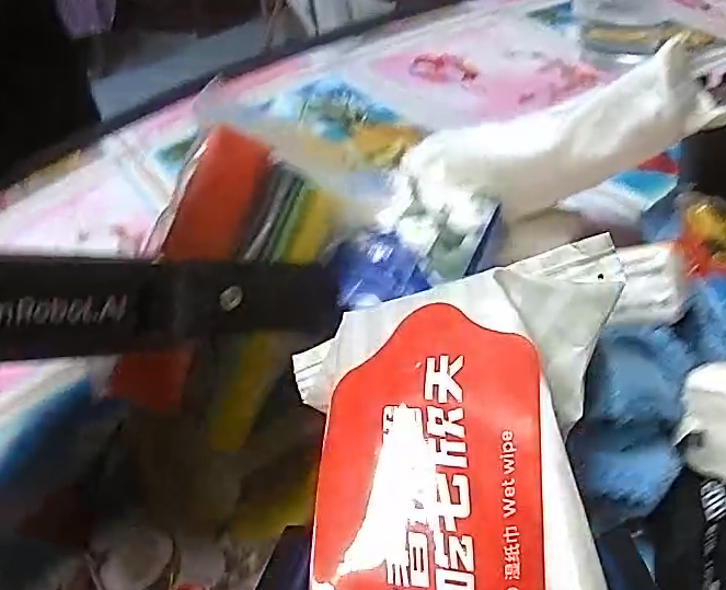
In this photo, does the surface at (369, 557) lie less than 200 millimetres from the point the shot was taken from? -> Yes
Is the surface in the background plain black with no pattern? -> No, it's colourfully patterned
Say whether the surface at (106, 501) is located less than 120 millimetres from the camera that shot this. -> No
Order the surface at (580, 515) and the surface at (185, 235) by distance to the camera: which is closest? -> The surface at (580, 515)
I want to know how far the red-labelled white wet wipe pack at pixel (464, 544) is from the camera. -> 95 millimetres
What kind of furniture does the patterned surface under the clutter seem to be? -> Table
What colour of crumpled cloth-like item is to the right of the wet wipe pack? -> A blue one
